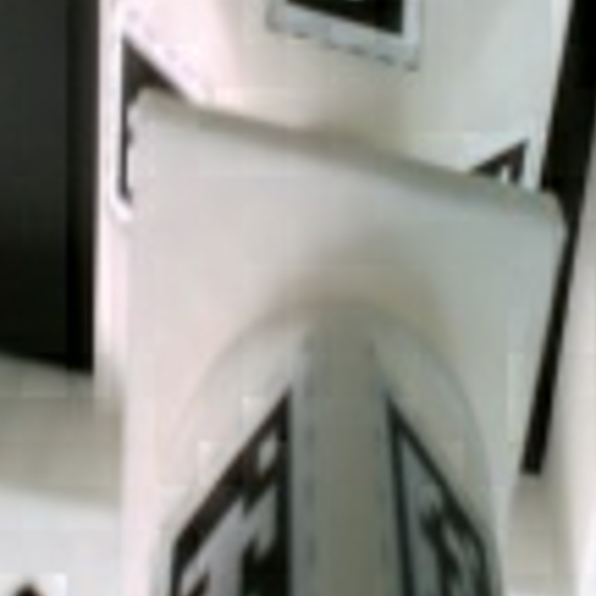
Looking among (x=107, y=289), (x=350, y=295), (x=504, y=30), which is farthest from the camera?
(x=107, y=289)

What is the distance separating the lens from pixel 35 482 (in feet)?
0.569

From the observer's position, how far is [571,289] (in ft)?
0.625

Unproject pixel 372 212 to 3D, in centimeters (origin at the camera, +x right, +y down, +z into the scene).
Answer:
(1.0, -0.6, 11.1)

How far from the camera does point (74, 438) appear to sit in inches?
7.20

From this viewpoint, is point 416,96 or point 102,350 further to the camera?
point 102,350

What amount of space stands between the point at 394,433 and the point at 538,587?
0.315 ft

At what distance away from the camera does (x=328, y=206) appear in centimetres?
11.2

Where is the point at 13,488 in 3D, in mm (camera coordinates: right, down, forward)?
(-53, 20, 172)

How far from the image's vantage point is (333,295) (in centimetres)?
11.4

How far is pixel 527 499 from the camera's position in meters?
0.196

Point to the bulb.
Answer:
(339, 515)

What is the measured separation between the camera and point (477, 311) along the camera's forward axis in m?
0.114

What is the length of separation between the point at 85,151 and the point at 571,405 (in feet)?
0.355

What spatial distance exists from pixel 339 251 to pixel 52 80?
3.63 inches

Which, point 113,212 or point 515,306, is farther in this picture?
point 113,212

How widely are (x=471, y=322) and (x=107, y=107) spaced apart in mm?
76

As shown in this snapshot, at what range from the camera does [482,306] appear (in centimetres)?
11.4
